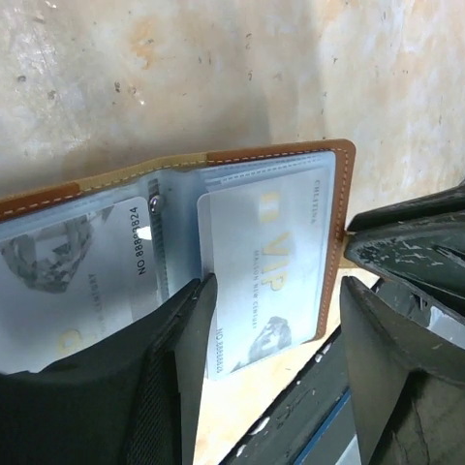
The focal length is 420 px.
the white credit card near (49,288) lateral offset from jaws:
Left: 63 mm
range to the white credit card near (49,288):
116 mm
